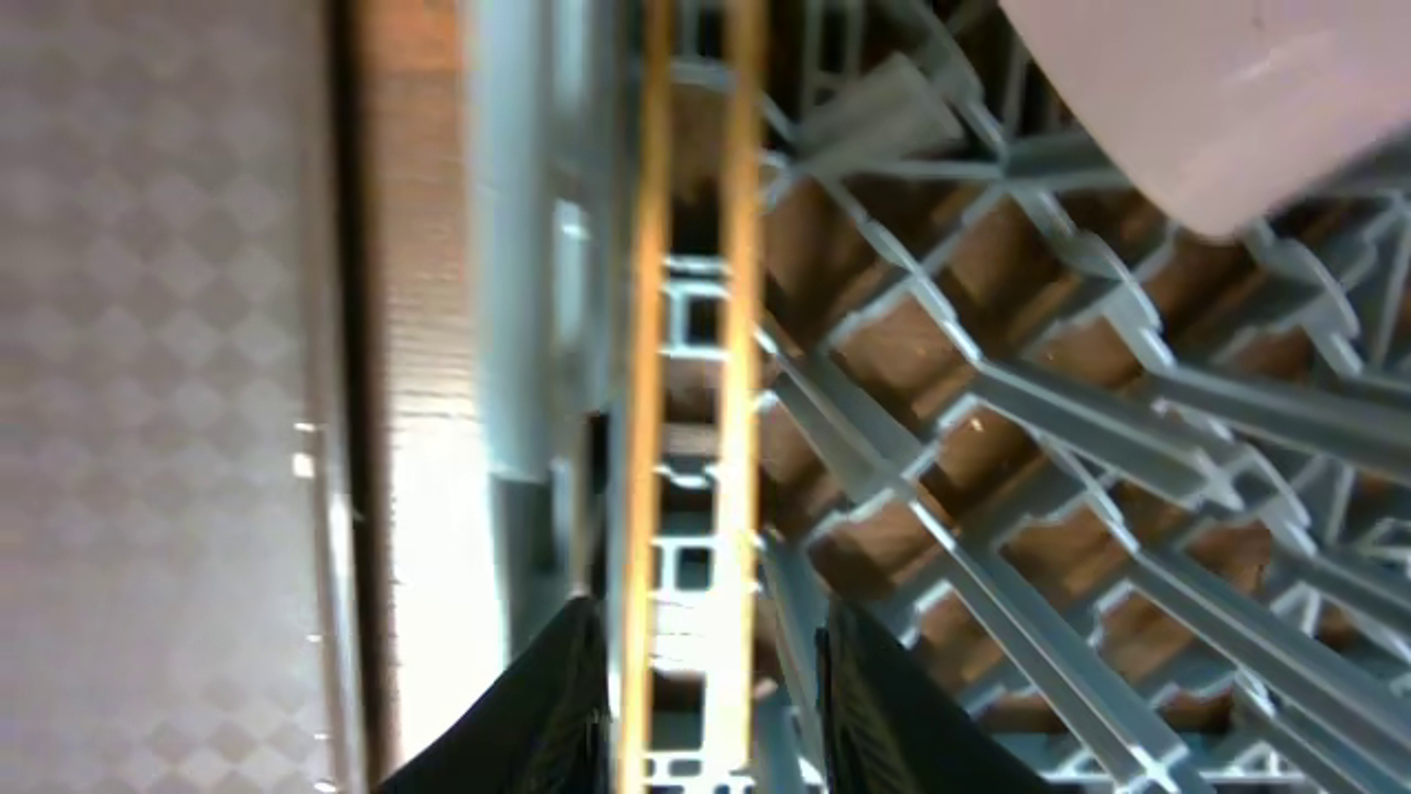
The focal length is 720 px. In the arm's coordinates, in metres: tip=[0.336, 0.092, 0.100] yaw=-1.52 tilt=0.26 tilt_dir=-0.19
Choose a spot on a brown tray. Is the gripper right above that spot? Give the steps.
Brown tray: pixel (157, 331)
Spot straight below the gripper: (676, 457)
Error right in the image ~ -0.136 m
Error up in the image ~ 0.033 m
Image right, in the arm's axes = (cos(yaw), sin(yaw)) = (cos(-1.52), sin(-1.52)) = (0.051, -0.999)
Image up, in the arm's axes = (-sin(yaw), cos(yaw)) = (0.999, 0.051)
Move = error right * image right + error up * image up = -0.136 * (0.051, -0.999) + 0.033 * (0.999, 0.051) = (0.026, 0.138) m
Target = tip + move = (0.336, 0.092) + (0.026, 0.138) = (0.362, 0.230) m
Length of the move = sqrt(0.026**2 + 0.138**2) = 0.140 m
Lined up (within 0.02 m)? 0.140 >= 0.02, so no
